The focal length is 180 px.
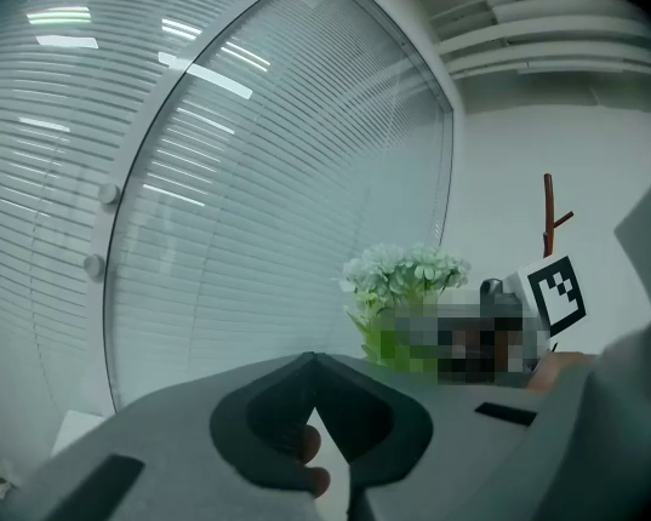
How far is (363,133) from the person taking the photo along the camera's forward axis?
17.97 inches

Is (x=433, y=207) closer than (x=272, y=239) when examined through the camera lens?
No

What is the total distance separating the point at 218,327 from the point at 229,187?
0.268 m

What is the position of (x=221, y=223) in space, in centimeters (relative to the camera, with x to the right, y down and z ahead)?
(-18.4, -6.7, 29.2)

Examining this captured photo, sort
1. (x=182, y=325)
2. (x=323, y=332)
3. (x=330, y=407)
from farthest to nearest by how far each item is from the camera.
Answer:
(x=323, y=332), (x=182, y=325), (x=330, y=407)

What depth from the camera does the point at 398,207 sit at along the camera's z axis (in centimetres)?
60.5

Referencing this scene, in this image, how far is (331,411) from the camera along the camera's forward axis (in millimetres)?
83

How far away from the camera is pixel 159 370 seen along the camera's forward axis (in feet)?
0.791

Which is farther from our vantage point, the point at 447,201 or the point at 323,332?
the point at 447,201

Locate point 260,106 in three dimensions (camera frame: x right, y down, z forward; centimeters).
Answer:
(-12.4, -30.6, 28.4)

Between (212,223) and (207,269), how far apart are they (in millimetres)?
83

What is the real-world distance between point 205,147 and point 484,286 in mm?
444

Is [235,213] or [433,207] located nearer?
[235,213]

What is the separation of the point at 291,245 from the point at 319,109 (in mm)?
331

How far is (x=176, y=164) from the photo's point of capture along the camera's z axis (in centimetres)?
22.7

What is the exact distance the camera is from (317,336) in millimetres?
462

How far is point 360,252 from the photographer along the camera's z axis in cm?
51.3

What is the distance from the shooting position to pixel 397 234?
619 millimetres

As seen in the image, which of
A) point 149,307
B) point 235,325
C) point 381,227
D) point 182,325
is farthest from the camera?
point 381,227

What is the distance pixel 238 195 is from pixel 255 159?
0.079 metres

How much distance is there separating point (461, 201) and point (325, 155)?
86.1 centimetres

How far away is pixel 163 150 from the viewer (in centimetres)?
20.7

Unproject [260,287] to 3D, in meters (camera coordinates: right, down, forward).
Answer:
(-0.132, 0.055, 0.353)
